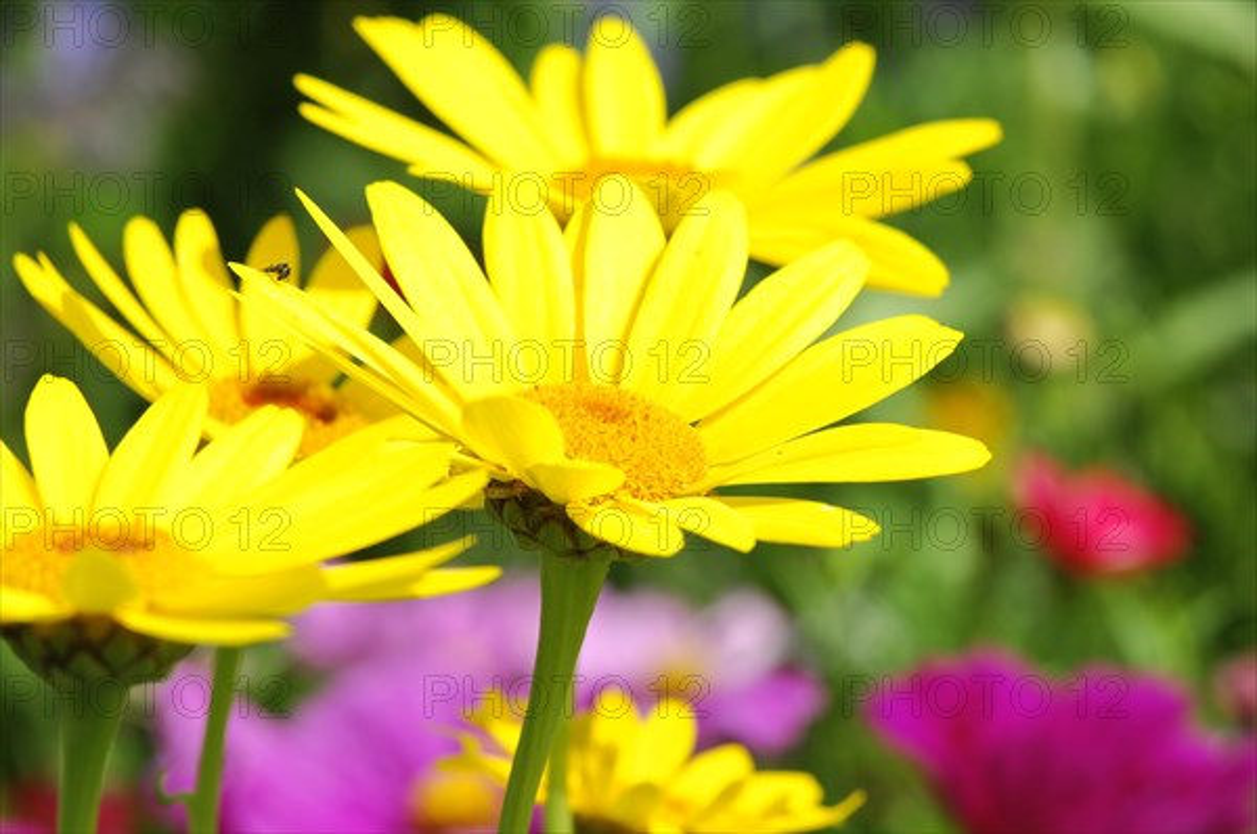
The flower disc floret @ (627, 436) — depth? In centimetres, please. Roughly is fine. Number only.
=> 25
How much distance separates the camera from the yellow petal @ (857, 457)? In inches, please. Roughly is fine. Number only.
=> 10
